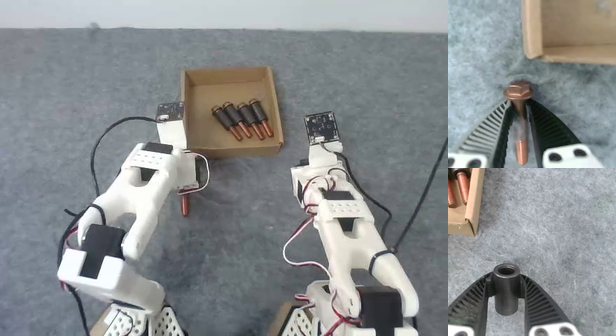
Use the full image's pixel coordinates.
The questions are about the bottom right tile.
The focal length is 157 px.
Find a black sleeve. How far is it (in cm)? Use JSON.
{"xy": [505, 290], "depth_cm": 11.5}
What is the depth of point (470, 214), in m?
0.121
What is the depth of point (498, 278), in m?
0.112
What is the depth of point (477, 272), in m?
0.150
